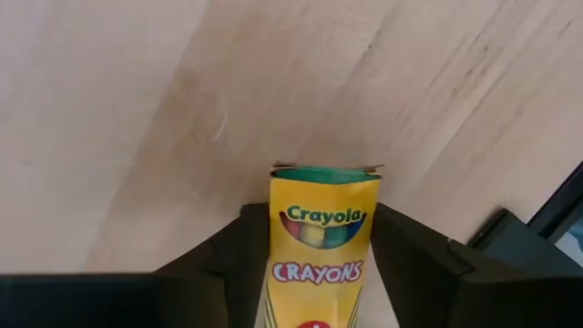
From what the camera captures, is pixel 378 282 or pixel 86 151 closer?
pixel 86 151

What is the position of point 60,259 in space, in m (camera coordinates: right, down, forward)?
(-0.079, 0.031, 0.099)

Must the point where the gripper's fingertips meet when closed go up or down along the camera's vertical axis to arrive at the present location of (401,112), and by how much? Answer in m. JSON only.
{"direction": "up", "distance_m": 0.037}

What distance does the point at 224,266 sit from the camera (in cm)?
6.2

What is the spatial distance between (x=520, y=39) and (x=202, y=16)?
9.9cm

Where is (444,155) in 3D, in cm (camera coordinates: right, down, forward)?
(5.4, -0.4, 10.4)

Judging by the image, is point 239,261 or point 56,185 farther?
point 56,185

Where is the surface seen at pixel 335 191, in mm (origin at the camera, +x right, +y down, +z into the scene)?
(12, 7, 83)

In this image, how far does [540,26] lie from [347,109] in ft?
0.22

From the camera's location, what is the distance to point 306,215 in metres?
0.09

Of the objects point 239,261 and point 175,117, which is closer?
point 239,261

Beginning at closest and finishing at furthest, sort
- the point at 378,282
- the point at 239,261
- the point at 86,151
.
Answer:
the point at 239,261
the point at 86,151
the point at 378,282

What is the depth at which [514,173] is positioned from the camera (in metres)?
0.11

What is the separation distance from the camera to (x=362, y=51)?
0.09 meters

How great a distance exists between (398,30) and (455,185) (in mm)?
59

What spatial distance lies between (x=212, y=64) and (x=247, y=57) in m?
0.01

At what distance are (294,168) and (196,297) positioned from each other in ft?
0.19

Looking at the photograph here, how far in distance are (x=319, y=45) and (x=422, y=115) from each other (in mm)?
42

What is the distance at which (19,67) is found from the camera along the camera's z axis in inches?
3.10

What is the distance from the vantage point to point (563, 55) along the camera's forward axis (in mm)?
97

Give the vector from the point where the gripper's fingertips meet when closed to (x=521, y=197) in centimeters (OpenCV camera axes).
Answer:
(7.9, -0.7, 0.5)

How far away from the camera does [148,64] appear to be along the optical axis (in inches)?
3.25

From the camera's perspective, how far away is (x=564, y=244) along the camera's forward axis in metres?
0.12

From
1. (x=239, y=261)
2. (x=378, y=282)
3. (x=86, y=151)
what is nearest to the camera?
(x=239, y=261)

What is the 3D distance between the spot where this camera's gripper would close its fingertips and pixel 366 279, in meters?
0.03

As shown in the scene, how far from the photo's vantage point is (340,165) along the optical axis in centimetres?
10.0

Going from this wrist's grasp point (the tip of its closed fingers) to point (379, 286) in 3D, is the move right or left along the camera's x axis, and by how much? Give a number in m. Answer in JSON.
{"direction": "right", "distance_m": 0.025}
